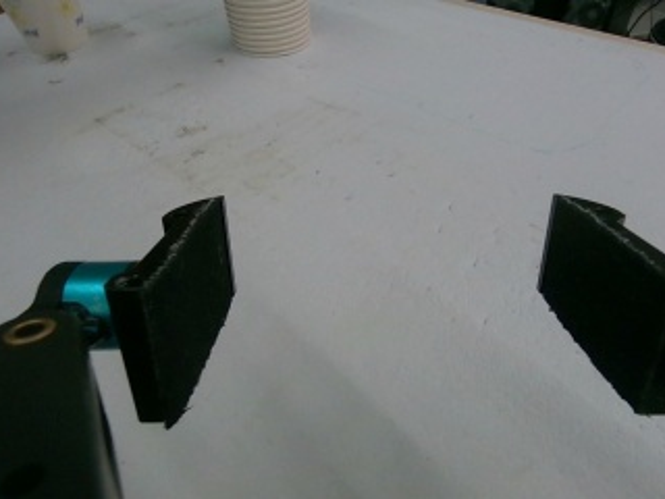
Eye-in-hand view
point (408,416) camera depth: 16.5cm
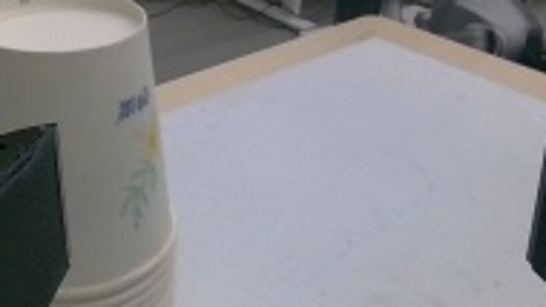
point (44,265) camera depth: 9.3cm
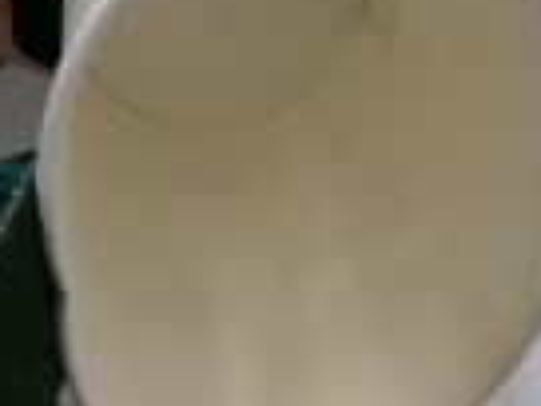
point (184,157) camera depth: 15.0cm
